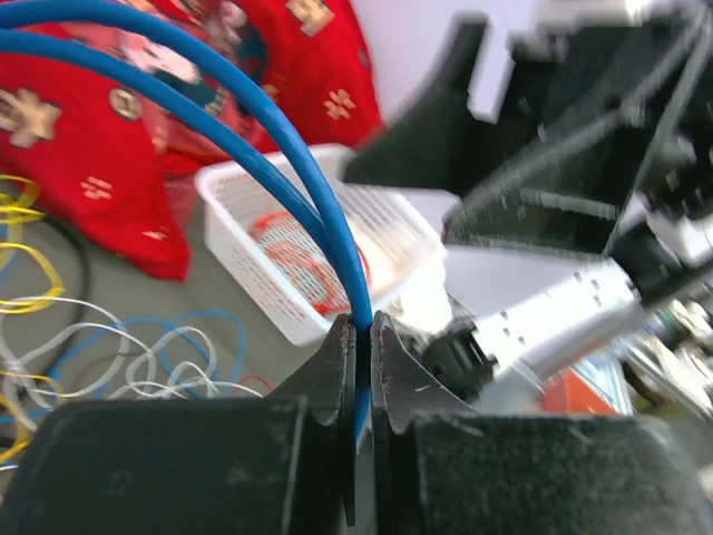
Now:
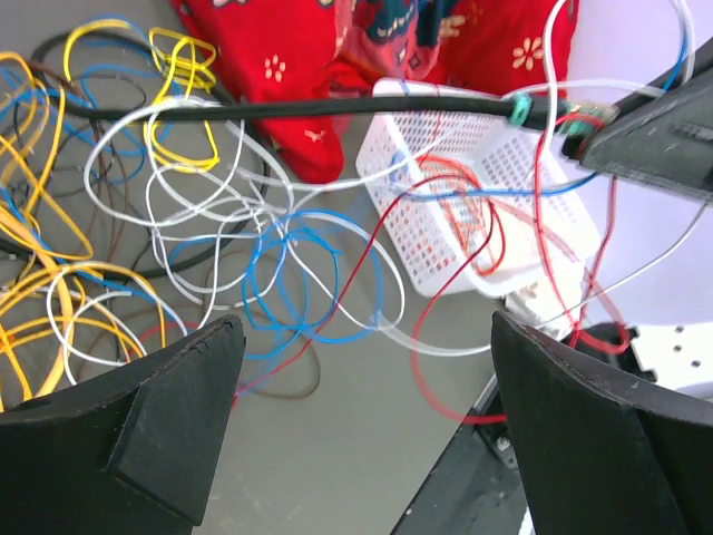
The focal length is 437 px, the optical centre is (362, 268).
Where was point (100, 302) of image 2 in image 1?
out of view
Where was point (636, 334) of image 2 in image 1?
[474, 328]
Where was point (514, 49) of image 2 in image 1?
[324, 102]
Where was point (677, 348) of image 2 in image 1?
[506, 330]
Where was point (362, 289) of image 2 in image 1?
[235, 358]
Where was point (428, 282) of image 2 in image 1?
[297, 334]
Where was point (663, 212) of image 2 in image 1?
hidden
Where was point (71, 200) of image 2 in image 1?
out of view
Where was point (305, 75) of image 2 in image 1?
[130, 183]
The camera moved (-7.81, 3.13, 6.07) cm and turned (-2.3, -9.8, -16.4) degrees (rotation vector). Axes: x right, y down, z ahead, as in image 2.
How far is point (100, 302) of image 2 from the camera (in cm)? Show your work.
Match in image 1: out of view, so can't triangulate
Depth by eye ≈ 29.4 cm
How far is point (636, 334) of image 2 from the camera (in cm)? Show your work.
Match in image 1: (474, 328)
Lens distortion: small
Corrected for the turn = (474, 328) rotated by (2.3, 9.8, 16.4) degrees = (535, 355)
Shift in x = 535 - 636 = -101 px
Pixels from centre = 535 - 362 = 173 px
Depth = (focal length × move right - pixels from centre × move ahead) / shift = (437 × (-7.81) - 173 × 6.07) / (-101) = (-3412.97 - 1050.11) / (-101) = -4463.08 / (-101) = 44.2 cm
